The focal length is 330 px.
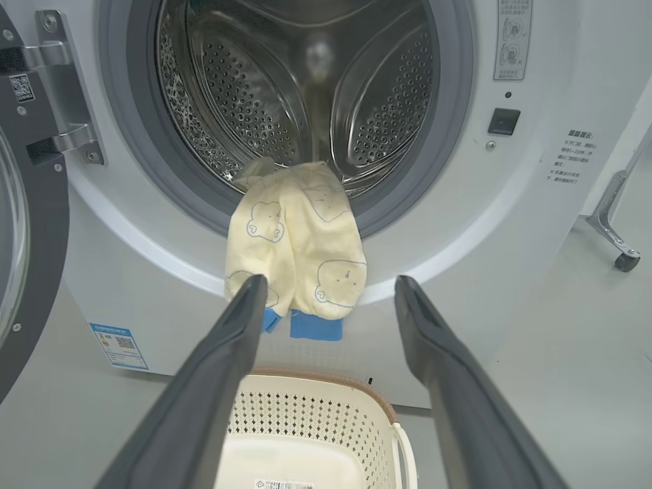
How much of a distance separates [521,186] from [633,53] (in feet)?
0.403

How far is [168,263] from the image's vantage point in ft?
1.308

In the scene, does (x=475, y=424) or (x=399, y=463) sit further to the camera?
(x=399, y=463)

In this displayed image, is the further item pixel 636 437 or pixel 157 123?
pixel 636 437

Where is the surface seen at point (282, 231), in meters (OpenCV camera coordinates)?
(-0.047, -0.014, 0.362)

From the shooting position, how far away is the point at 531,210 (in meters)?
0.308

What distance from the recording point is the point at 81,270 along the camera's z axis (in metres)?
0.410

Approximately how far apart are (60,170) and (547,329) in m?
0.869

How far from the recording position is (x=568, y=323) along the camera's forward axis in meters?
0.725

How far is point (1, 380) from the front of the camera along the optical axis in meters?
0.273

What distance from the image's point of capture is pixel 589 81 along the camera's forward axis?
0.241 meters

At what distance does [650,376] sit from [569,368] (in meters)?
0.168

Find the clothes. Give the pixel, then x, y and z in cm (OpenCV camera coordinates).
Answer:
[297, 252], at (-3.1, 0.9, 37.1)

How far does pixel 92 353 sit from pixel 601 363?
0.966 metres

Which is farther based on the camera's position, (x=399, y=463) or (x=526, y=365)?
(x=526, y=365)

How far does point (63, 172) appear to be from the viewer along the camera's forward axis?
30.1 cm

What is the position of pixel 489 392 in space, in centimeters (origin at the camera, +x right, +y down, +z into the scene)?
(3.3, 3.0, 6.6)

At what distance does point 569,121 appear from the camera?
0.853ft
